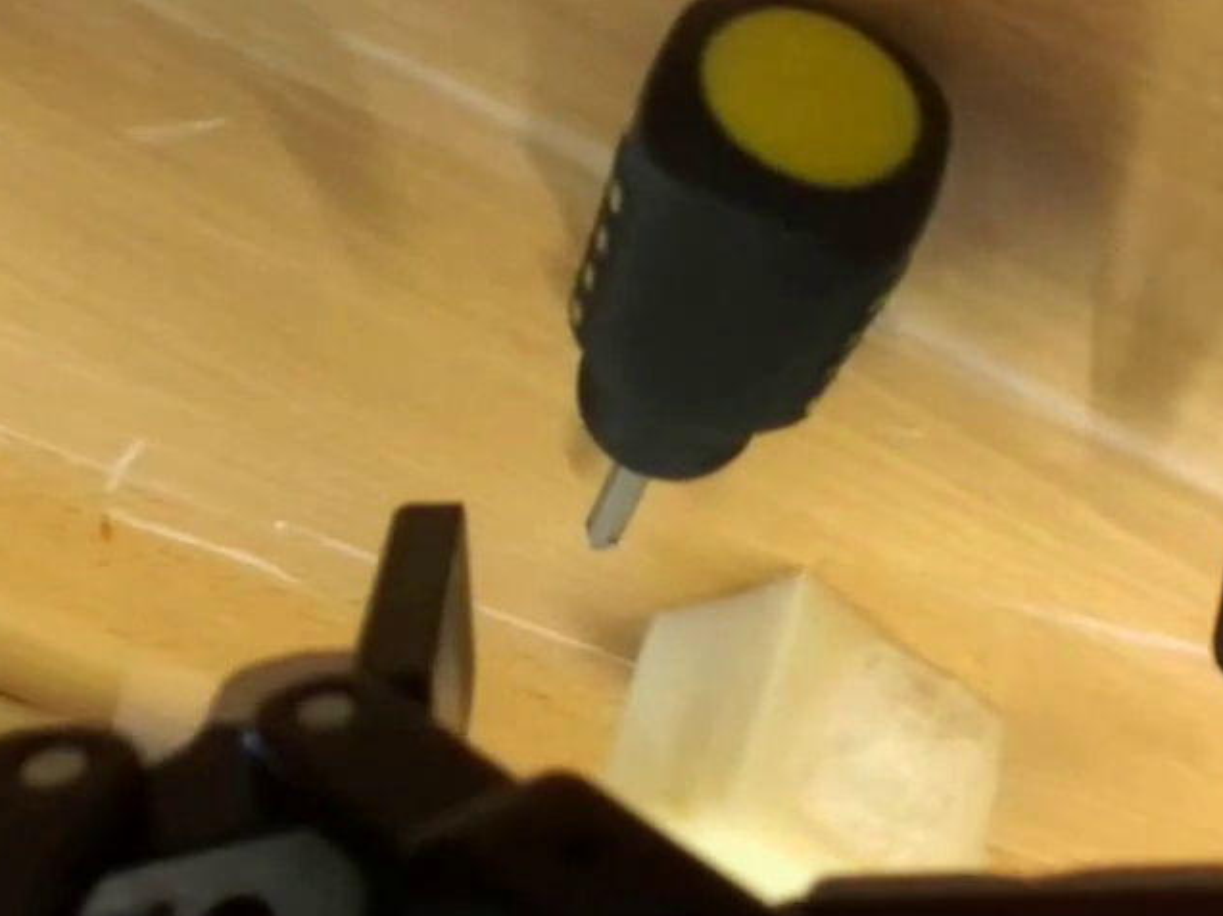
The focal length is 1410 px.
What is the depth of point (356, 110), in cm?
18.5
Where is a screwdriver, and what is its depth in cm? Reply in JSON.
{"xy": [751, 237], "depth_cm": 14.0}
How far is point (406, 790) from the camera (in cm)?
10.0
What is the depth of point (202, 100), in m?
0.193
